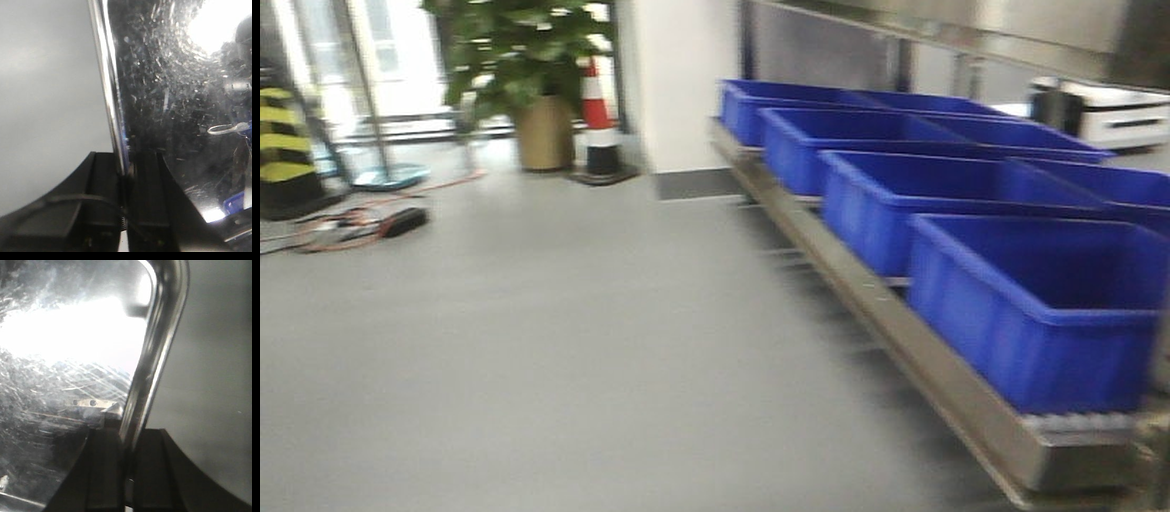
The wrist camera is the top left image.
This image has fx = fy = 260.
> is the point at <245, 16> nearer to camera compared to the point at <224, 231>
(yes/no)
Yes
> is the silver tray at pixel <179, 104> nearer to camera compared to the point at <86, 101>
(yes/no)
Yes
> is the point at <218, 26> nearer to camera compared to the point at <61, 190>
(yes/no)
No
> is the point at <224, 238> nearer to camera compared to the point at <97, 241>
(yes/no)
No
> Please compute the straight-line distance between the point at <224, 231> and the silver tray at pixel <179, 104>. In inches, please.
About 4 inches apart.
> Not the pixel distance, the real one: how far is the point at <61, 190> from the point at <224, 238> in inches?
Straight line: 6 inches.
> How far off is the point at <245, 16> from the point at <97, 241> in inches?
I get 6 inches.
